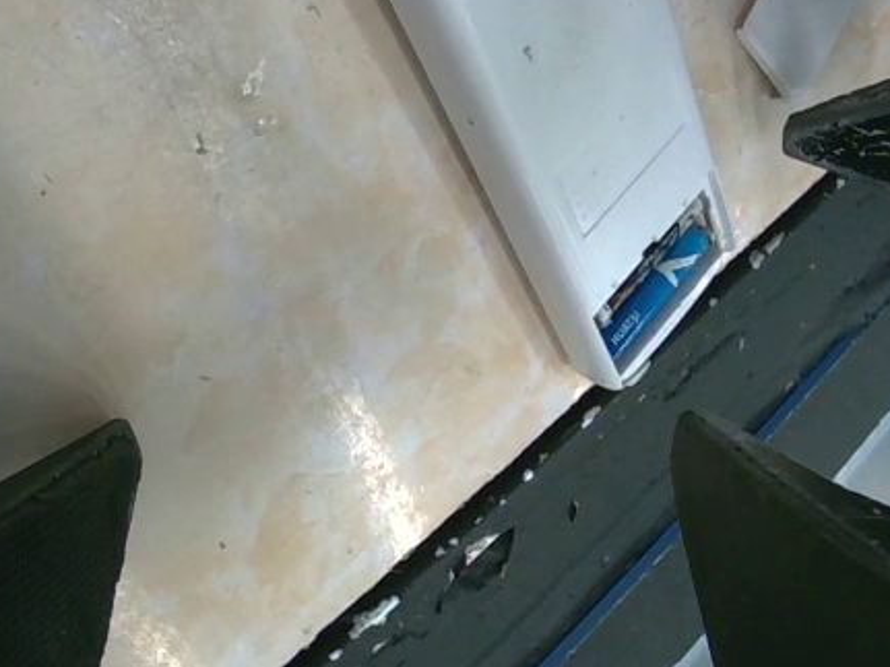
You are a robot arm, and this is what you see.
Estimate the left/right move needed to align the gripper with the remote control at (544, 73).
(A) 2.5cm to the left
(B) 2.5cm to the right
B
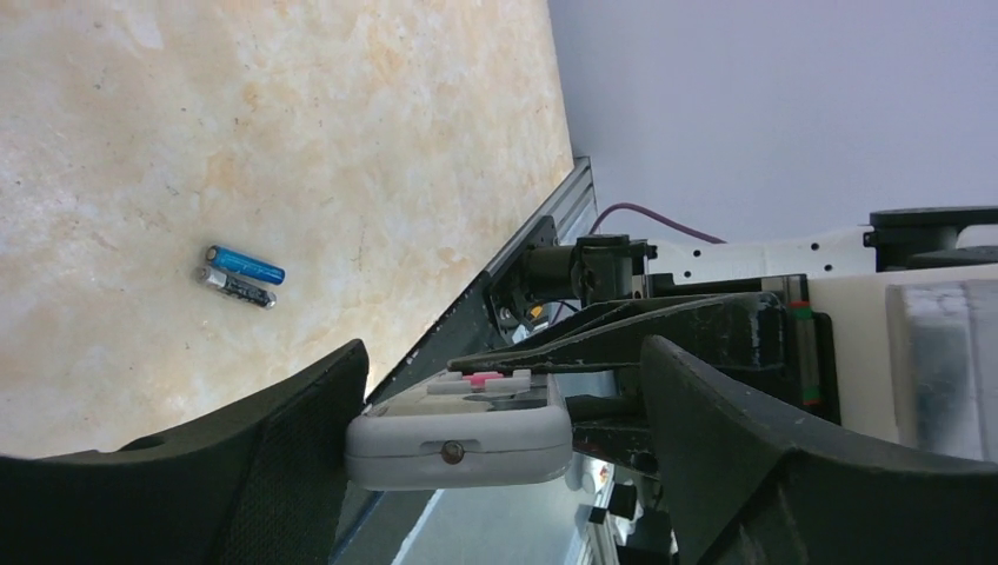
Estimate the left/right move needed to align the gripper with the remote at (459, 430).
1.1cm to the left
